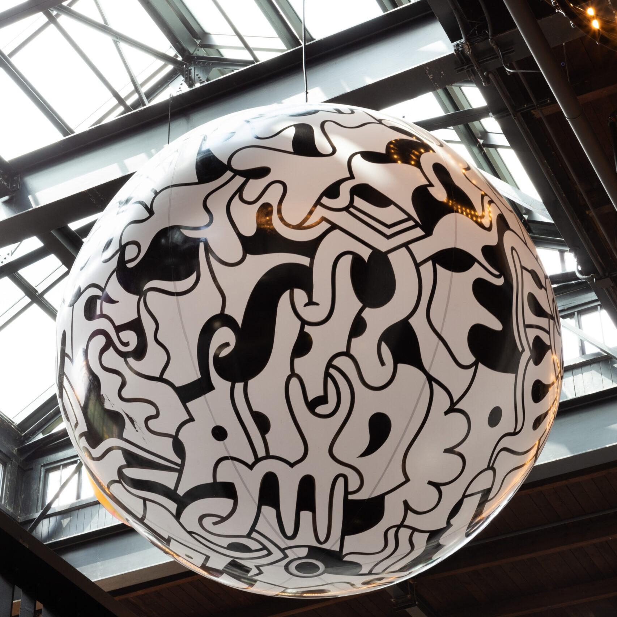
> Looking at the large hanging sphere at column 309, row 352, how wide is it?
1.98 m
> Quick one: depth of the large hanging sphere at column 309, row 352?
4.80 m
